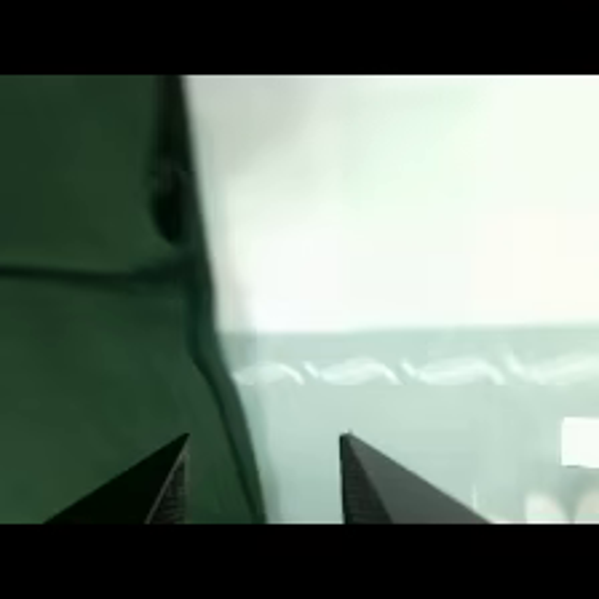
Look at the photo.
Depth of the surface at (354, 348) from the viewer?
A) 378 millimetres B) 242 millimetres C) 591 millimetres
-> B)
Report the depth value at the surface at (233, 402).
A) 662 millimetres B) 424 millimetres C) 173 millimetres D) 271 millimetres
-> D)
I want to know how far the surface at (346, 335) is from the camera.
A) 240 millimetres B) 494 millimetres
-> A)
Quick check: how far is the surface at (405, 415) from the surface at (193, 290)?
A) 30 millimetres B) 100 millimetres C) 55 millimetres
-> B)
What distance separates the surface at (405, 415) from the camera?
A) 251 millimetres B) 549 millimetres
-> A)
